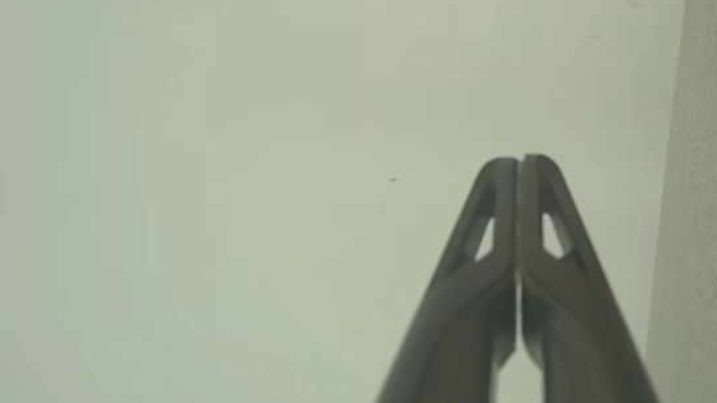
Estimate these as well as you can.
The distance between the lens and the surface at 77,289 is 30.4 inches.
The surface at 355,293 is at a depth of 28.0 inches.
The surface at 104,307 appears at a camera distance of 30.7 inches.
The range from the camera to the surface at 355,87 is 24.4 inches.
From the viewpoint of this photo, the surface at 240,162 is 26.4 inches away.
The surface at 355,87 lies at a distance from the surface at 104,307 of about 14.3 inches.
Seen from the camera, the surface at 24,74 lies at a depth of 26.6 inches.
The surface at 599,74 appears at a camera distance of 22.1 inches.
